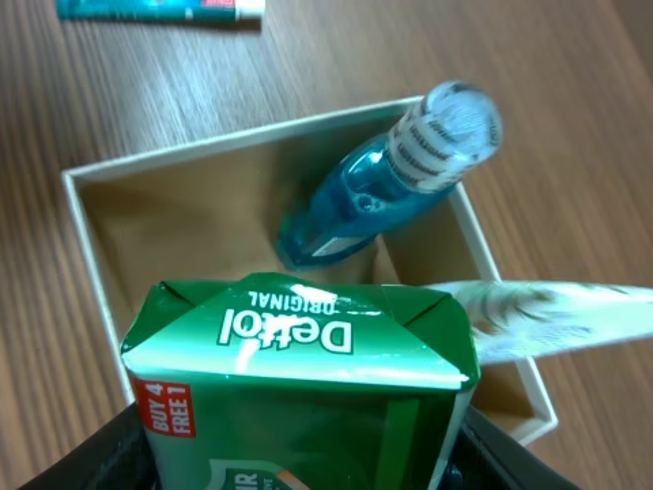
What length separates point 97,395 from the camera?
256 mm

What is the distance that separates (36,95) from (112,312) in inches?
7.08

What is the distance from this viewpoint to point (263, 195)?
0.992 feet

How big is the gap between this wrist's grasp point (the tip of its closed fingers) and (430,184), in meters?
0.106

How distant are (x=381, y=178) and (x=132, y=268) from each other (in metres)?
0.179

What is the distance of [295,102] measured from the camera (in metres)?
0.336

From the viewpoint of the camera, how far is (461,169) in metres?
0.160

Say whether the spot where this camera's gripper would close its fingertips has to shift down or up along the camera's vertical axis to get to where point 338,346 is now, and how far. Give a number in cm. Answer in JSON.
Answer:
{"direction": "up", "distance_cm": 1.9}

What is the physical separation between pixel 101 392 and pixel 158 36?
0.247 metres

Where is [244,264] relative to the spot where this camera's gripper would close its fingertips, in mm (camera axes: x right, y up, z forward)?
(-52, 21, 201)

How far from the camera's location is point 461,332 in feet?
0.232

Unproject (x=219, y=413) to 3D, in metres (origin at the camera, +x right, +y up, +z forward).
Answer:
(-0.016, -0.025, 0.066)

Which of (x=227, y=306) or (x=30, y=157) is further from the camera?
(x=30, y=157)

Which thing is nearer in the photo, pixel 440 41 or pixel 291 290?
pixel 291 290

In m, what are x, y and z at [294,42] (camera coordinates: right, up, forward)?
(-0.025, 0.160, 0.348)

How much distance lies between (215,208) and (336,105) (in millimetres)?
130

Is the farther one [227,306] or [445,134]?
[445,134]

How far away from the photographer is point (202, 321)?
0.068 metres

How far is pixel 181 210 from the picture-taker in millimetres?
279

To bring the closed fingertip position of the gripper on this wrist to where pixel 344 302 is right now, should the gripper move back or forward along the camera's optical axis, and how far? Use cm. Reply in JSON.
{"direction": "back", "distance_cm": 2.1}

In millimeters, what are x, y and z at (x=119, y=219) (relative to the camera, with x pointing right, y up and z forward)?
(-125, 15, 260)

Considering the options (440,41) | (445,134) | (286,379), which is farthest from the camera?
(440,41)

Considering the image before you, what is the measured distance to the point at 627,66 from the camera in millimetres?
454

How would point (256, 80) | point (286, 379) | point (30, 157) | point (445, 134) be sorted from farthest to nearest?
point (256, 80) → point (30, 157) → point (445, 134) → point (286, 379)

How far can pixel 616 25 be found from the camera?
46.4cm

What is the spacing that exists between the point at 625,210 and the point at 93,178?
43.5 cm

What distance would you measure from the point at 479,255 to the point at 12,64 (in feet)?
1.043
